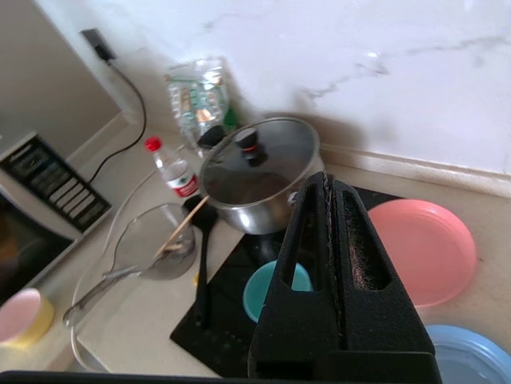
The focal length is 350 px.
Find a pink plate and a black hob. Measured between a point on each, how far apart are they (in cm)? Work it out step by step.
Pink plate: pixel (426, 238), depth ~ 57.8 cm
Black hob: pixel (218, 343), depth ~ 54.4 cm
Offset across the image ~ 36.9 cm
Depth offset = 57.8 - 54.4 = 3.4 cm
Distance = sqrt(offset across the image**2 + depth offset**2) = sqrt(36.9**2 + 3.4**2) = 37.1 cm
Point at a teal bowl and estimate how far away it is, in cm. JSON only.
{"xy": [259, 280], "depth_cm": 58.8}
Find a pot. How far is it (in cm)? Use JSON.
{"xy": [259, 161], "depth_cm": 64.2}
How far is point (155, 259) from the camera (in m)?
0.66
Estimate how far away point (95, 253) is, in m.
0.76
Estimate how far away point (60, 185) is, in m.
0.72
